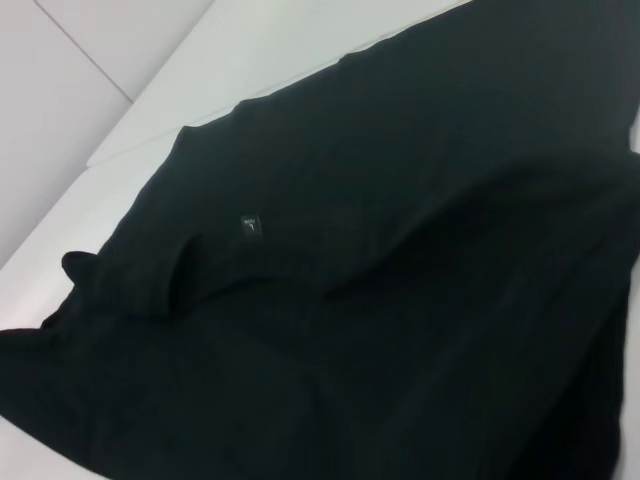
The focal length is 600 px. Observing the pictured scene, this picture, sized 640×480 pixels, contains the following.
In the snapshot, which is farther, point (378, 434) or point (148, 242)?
point (148, 242)

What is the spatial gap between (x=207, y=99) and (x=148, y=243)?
297 mm

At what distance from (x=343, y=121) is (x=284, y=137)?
0.072m

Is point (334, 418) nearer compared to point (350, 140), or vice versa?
point (334, 418)

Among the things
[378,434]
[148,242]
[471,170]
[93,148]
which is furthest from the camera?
[93,148]

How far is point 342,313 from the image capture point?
13.30 inches

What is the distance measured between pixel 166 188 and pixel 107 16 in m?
0.554

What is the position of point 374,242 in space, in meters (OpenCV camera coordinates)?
(0.029, 0.000, 0.357)

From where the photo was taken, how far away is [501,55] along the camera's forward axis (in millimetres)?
427

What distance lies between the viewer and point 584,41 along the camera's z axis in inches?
15.04

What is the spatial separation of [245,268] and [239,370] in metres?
0.094

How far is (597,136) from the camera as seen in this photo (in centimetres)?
31.8

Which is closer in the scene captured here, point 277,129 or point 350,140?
point 350,140

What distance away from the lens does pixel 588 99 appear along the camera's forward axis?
13.51 inches

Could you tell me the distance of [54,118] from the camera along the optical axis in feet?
3.190

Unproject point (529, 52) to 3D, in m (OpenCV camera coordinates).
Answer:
(0.137, -0.127, 0.410)

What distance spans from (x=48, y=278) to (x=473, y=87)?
516mm

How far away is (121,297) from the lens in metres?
0.505

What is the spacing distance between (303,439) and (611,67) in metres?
0.267

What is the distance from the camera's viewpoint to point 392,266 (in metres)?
0.337

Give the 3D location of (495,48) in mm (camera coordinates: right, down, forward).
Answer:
(122, -139, 439)

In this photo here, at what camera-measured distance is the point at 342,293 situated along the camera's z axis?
348 millimetres

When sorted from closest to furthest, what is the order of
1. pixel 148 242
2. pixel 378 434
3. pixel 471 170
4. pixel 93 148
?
pixel 378 434 < pixel 471 170 < pixel 148 242 < pixel 93 148
